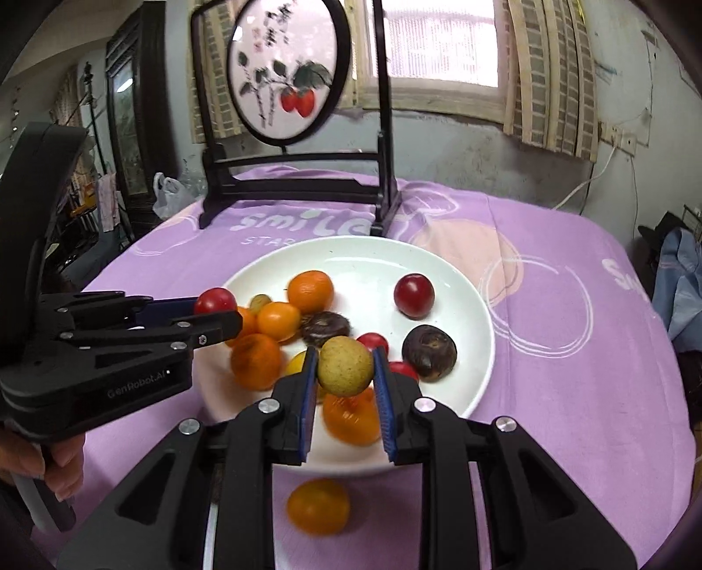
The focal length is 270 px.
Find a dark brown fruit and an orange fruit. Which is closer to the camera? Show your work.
Dark brown fruit: pixel (430, 351), depth ≈ 18.8 cm
Orange fruit: pixel (310, 290), depth ≈ 23.4 cm
Depths: 18.8 < 23.4
Answer: dark brown fruit
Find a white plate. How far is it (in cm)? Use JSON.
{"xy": [364, 268], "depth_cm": 29.9}
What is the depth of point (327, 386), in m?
0.107
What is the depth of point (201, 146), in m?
1.159
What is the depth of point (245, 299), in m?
0.267
